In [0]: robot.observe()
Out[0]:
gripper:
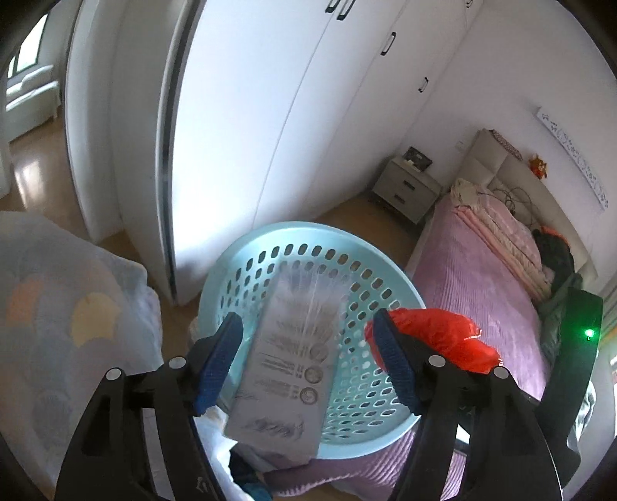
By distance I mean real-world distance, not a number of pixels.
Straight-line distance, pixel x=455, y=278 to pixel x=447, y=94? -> 175 centimeters
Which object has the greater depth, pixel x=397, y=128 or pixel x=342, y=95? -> Pixel x=397, y=128
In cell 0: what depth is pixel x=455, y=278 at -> 72 centimeters
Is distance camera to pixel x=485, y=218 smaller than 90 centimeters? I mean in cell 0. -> No
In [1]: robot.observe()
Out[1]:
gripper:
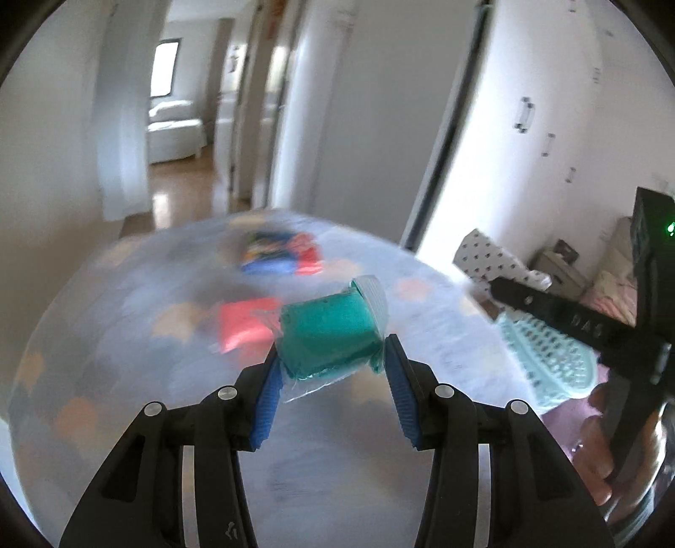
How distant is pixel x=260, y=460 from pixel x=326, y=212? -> 99 centimeters
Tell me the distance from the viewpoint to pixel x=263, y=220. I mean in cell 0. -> 94 centimeters
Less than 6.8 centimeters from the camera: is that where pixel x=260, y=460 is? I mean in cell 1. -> No
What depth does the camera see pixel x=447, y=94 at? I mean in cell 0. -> 143 centimeters
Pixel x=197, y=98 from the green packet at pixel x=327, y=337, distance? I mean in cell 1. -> 516 centimeters
